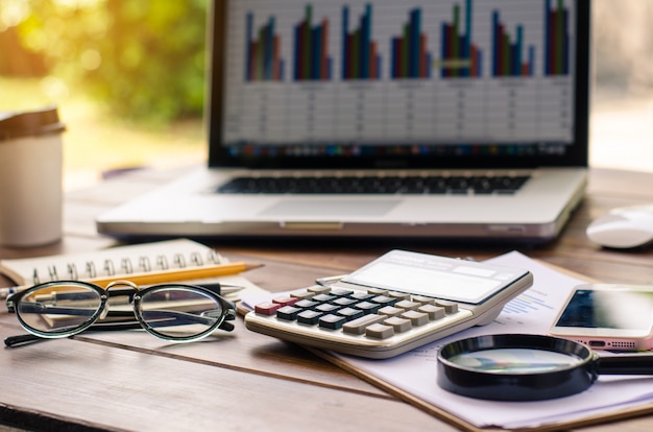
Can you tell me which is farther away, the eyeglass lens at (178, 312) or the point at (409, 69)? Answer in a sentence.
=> The point at (409, 69) is farther.
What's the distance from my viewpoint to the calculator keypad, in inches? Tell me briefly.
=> Somewhere near 31.3 inches.
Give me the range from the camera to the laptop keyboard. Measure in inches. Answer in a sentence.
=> The camera is 46.4 inches from the laptop keyboard.
